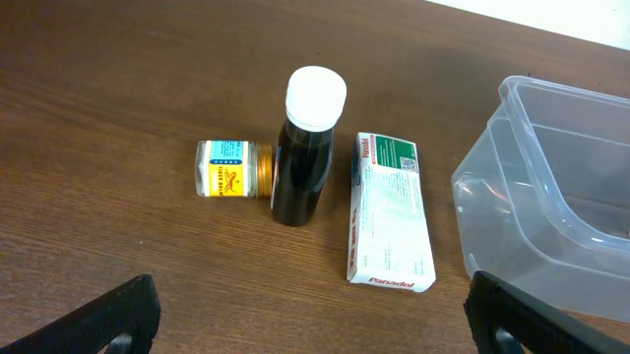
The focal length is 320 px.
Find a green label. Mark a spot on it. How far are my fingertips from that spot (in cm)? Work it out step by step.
Where the fingertips would meet: at (312, 290), depth ≈ 9.5 cm
Green label: at (397, 156), depth ≈ 25.6 cm
Ahead = object depth - fingertip depth = 25.6 - 9.5 = 16.1 cm
Right of the fingertips ≈ 6.6 cm
Down from the fingertips ≈ -5.0 cm
Distance = √(ahead² + right² + down²) = √(16.1² + 6.6² + (-5.0)²) = 18.1 cm
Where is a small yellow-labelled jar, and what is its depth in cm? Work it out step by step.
Location: (232, 161)
Edge pixels: (233, 141), (233, 196)
Size in pixels = 196 - 141 = 55 px
True size ≈ 3.8 cm
Distance from the camera = focal length · true size / size in pixels = 320 · 3.8 / 55 = 22.1 cm
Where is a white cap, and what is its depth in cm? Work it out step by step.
Location: (316, 91)
Edge pixels: (310, 131), (321, 67)
Size in pixels = √((321 - 310)² + (131 - 67)²) = 65 px
True size ≈ 3.4 cm
Distance from the camera = focal length · true size / size in pixels = 320 · 3.4 / 65 = 16.7 cm
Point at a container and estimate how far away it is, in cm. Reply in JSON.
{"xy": [541, 181], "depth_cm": 17.2}
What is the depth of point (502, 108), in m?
0.23
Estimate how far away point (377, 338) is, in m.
0.20
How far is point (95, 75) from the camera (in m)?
0.29
